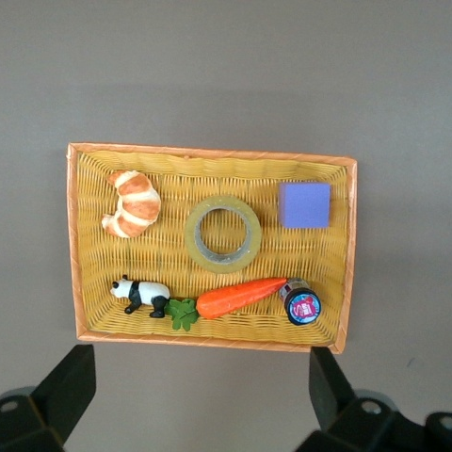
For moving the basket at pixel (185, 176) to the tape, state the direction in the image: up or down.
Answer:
down
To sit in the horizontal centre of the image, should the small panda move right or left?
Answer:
right
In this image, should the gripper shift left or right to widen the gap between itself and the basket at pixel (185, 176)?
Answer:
right
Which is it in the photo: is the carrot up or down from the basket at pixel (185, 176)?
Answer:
down
